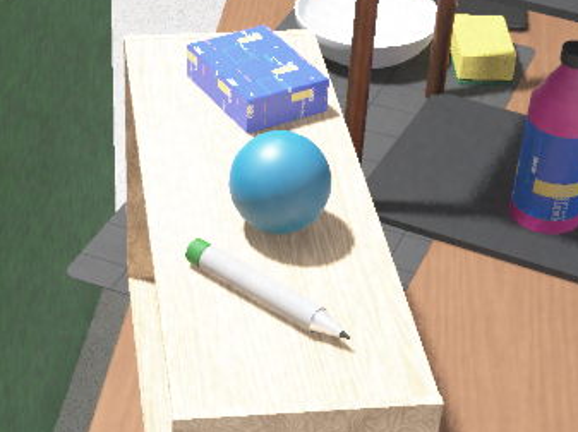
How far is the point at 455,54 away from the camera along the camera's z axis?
1.602 meters

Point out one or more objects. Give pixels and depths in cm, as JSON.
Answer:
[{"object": "sponge", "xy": [482, 50], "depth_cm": 157.3}, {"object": "marker", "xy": [263, 288], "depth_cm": 85.6}, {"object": "ball", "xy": [280, 182], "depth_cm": 88.3}]

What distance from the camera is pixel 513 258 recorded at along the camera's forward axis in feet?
4.338

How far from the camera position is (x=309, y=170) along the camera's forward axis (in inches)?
35.01

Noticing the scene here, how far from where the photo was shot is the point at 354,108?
1.298 metres

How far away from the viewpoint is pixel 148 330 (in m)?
1.208

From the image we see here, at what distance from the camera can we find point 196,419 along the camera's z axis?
30.80 inches

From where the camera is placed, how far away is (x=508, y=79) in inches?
62.37
